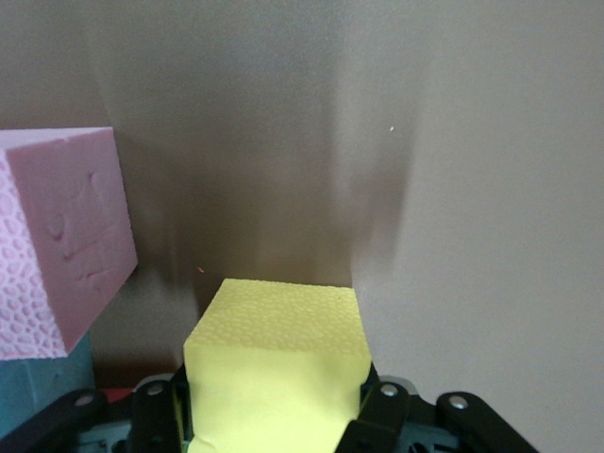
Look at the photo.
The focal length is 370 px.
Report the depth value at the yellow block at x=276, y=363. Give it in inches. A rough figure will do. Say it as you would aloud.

Five inches.

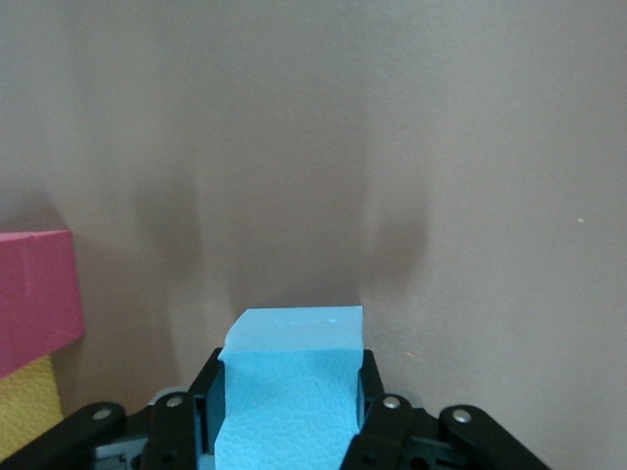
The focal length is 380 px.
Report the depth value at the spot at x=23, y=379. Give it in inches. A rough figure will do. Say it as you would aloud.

Eight inches.

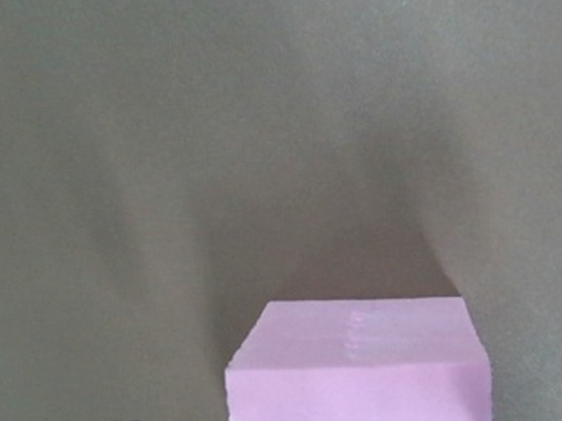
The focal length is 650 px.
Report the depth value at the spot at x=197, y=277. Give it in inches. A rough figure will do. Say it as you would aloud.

Nine inches.

